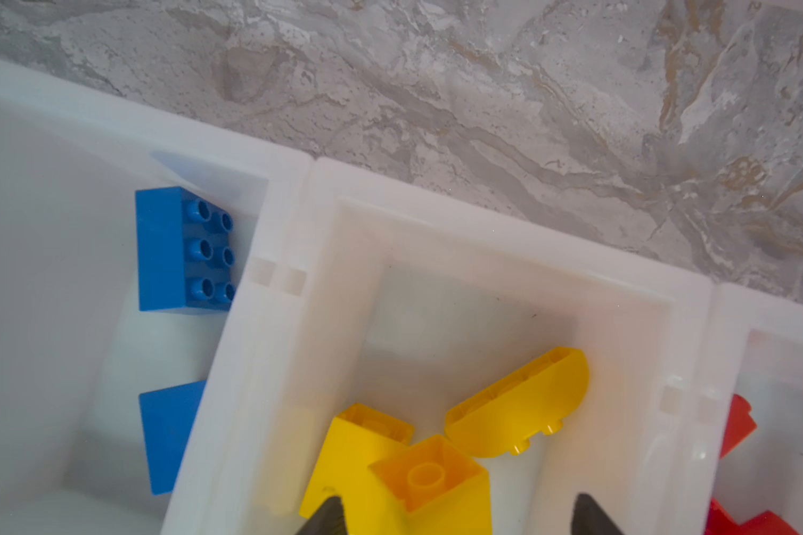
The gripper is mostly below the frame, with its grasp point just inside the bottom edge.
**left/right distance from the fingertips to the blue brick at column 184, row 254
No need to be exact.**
0.11 metres to the left

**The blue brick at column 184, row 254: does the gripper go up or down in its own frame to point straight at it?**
Up

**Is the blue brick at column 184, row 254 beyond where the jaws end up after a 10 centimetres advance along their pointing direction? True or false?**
False

